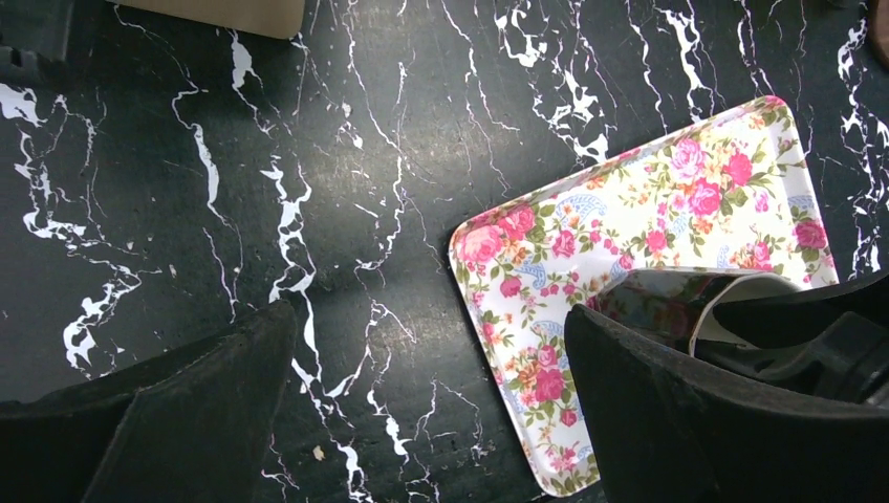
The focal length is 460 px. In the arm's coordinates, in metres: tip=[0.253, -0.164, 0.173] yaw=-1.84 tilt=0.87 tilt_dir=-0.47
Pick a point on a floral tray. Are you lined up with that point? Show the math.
Floral tray: pixel (701, 199)
Where the gripper would land if lowered vertically: (378, 274)
Gap right in the image ≈ 0.251 m
Gap up in the image ≈ 0.055 m
Image right, in the arm's axes = (cos(yaw), sin(yaw)) = (cos(-1.84), sin(-1.84)) = (-0.266, -0.964)
Image up, in the arm's axes = (-sin(yaw), cos(yaw)) = (0.964, -0.266)
Move = gap right · image right + gap up · image up = 0.251 · (-0.266, -0.964) + 0.055 · (0.964, -0.266) = (-0.014, -0.257) m
Goal = tip + move = (0.253, -0.164) + (-0.014, -0.257) = (0.239, -0.421) m
Length of the move = √((-0.014)² + (-0.257)²) = 0.257 m
Lined up (within 0.02 m)? 0.257 ≥ 0.02, so no
